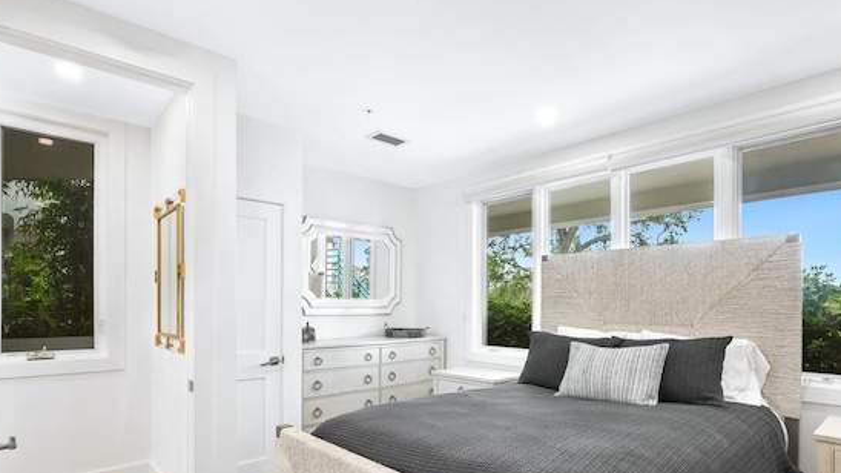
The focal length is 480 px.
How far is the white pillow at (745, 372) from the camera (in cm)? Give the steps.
Opposite edges: (745, 339), (745, 404)
True span ~ 35.6 cm
Apparent span = 404 - 339 = 65 px
Depth = focal length * true span / apparent span = 480 * 35.6 / 65 = 262.9 cm
